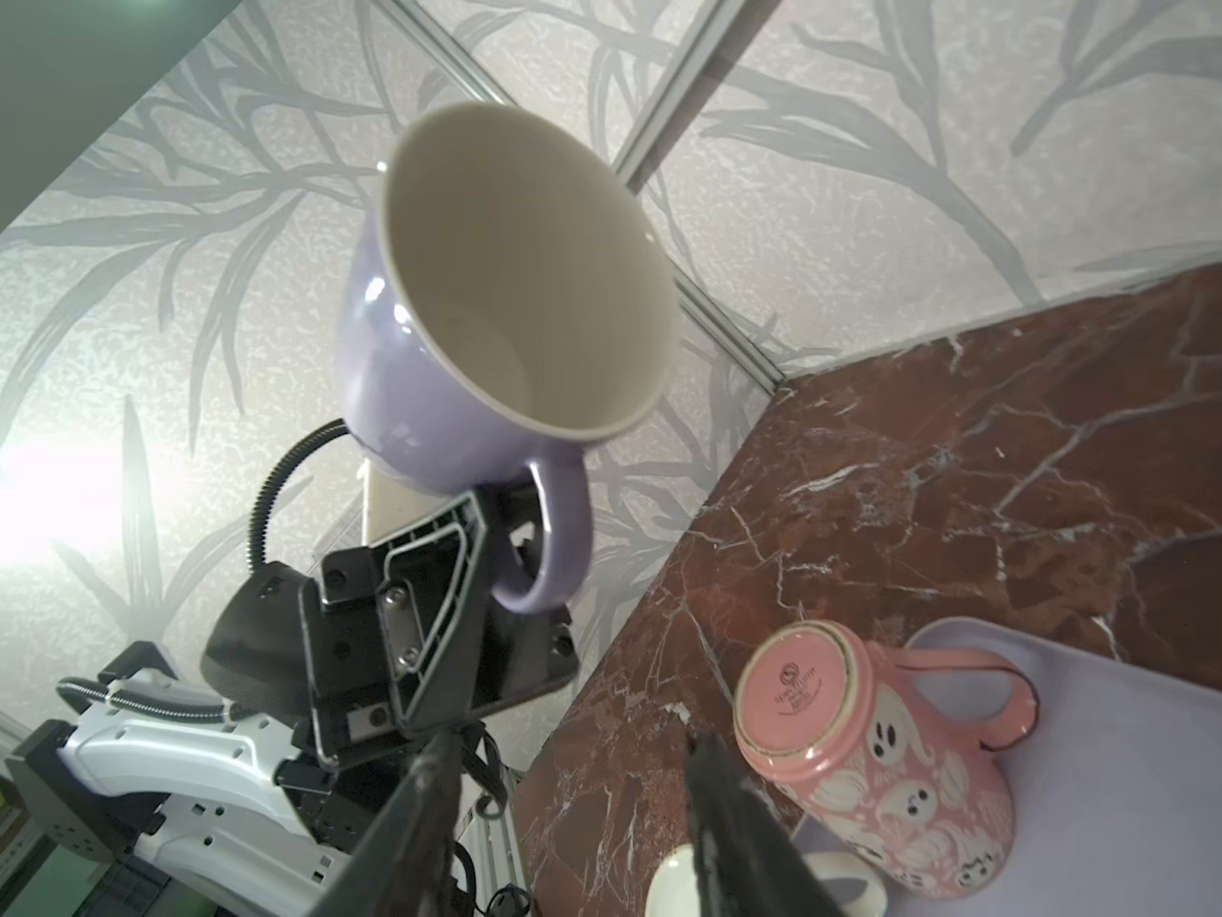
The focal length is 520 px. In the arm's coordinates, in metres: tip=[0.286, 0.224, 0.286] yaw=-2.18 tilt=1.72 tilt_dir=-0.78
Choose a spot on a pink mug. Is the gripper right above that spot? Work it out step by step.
Pink mug: pixel (875, 762)
Where the gripper would land: below the picture
Gap right in the picture ≈ 0.012 m
Gap up in the picture ≈ 0.119 m
Picture right, in the arm's axes = (cos(yaw), sin(yaw)) = (cos(-2.18), sin(-2.18)) = (-0.572, -0.820)
Picture up, in the arm's axes = (-sin(yaw), cos(yaw)) = (0.820, -0.572)
Move = gap right · picture right + gap up · picture up = 0.012 · (-0.572, -0.820) + 0.119 · (0.820, -0.572) = (0.091, -0.078) m
Target = tip + move = (0.286, 0.224) + (0.091, -0.078) = (0.377, 0.146) m
Distance to move = √(0.091² + (-0.078)²) = 0.120 m
Lined up (within 0.02 m)? 0.120 ≥ 0.02, so no
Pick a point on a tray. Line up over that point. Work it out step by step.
Tray: pixel (1160, 795)
Where the gripper would land: below the picture
Gap right in the picture ≈ 0.088 m
Gap up in the picture ≈ 0.106 m
Picture right, in the arm's axes = (cos(yaw), sin(yaw)) = (cos(-2.18), sin(-2.18)) = (-0.572, -0.820)
Picture up, in the arm's axes = (-sin(yaw), cos(yaw)) = (0.820, -0.572)
Move = gap right · picture right + gap up · picture up = 0.088 · (-0.572, -0.820) + 0.106 · (0.820, -0.572) = (0.037, -0.133) m
Target = tip + move = (0.286, 0.224) + (0.037, -0.133) = (0.323, 0.091) m
Distance to move = √(0.037² + (-0.133)²) = 0.138 m
Lined up before moving (within 0.02 m)? 0.138 ≥ 0.02, so no
